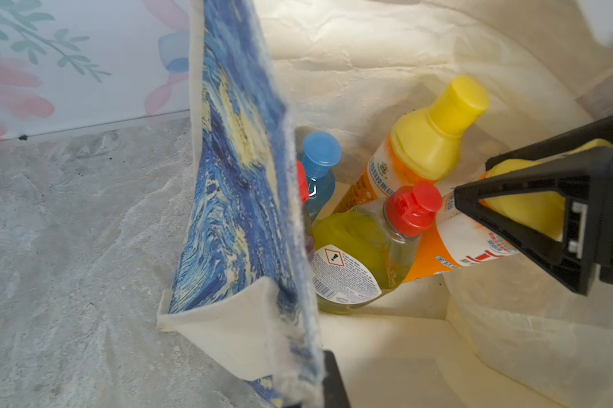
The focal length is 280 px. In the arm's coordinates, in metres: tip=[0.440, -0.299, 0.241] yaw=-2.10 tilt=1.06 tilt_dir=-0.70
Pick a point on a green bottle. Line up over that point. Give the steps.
Green bottle: at (356, 236)
Going straight down, the gripper lands at: (250, 383)
Error right in the image ≈ 0.056 m
Error up in the image ≈ 0.090 m
Image right, in the arm's axes = (cos(yaw), sin(yaw)) = (cos(-2.10), sin(-2.10)) = (-0.505, -0.863)
Image up, in the arm's axes = (-sin(yaw), cos(yaw)) = (0.863, -0.505)
Move = error right × image right + error up × image up = 0.056 × (-0.505, -0.863) + 0.090 × (0.863, -0.505) = (0.049, -0.094) m
Goal = tip + move = (0.440, -0.299) + (0.049, -0.094) = (0.489, -0.393) m
Distance to move = √(0.049² + (-0.094)²) = 0.106 m
Already lined up (within 0.02 m)? 0.106 ≥ 0.02, so no
